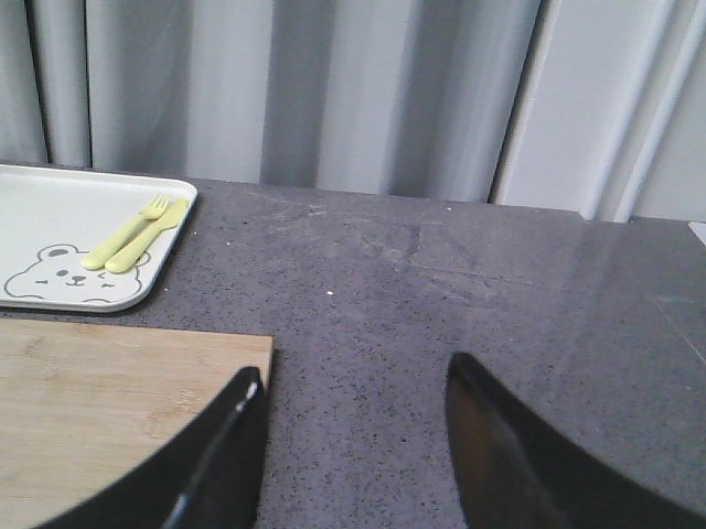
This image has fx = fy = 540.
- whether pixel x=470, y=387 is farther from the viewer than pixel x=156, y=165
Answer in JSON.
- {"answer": false}
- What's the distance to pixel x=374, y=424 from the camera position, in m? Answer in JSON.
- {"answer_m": 0.40}
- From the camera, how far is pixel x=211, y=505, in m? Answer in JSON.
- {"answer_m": 0.07}
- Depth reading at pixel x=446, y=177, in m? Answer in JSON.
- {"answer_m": 0.75}
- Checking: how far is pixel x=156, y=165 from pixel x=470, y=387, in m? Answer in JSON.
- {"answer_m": 0.74}
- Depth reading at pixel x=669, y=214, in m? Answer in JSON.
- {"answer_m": 0.77}
